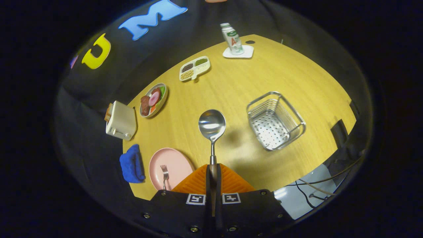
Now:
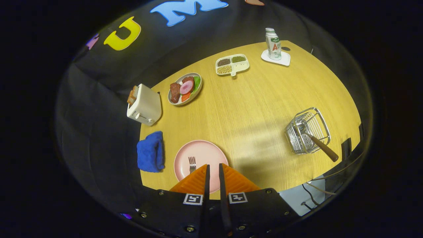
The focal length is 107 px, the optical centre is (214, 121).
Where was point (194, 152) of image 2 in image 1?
[164, 160]
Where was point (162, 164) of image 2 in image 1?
[142, 174]
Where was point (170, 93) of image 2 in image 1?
[141, 106]
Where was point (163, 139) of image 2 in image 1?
[139, 151]
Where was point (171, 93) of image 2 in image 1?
[142, 106]
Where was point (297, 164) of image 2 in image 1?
[273, 162]
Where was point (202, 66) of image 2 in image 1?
[168, 75]
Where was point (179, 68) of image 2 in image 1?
[150, 80]
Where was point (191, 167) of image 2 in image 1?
[164, 175]
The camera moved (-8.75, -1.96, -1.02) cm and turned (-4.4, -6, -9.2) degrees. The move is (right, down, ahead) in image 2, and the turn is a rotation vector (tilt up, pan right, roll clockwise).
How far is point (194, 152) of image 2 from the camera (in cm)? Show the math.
Same point in image 1: (164, 160)
Lens distortion: too large to triangulate
Estimated depth ≈ 34.9 cm
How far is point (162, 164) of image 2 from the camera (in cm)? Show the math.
Same point in image 1: (142, 174)
Lens distortion: too large to triangulate
Estimated depth ≈ 37.1 cm
